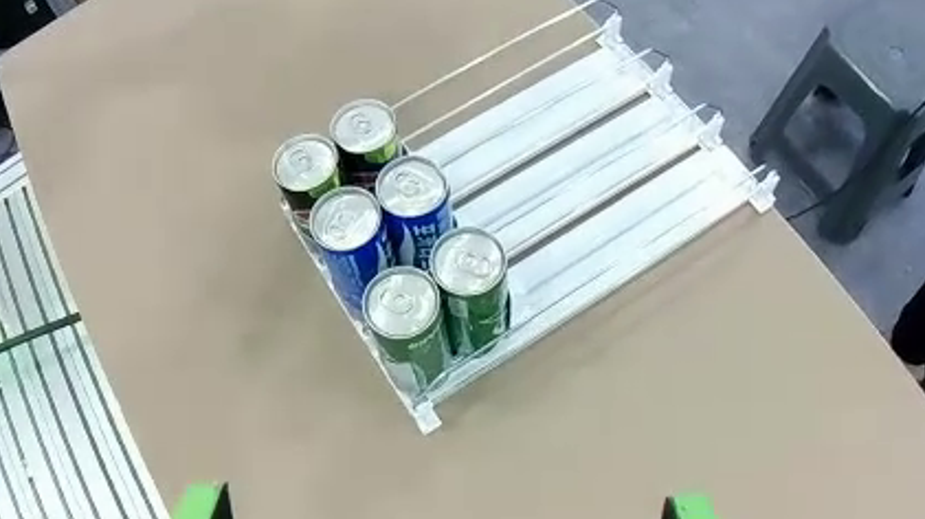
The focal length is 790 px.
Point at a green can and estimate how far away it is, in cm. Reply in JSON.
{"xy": [469, 258], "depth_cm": 53.1}
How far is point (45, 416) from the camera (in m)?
0.805
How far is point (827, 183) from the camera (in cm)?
162.2
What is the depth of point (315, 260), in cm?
69.6
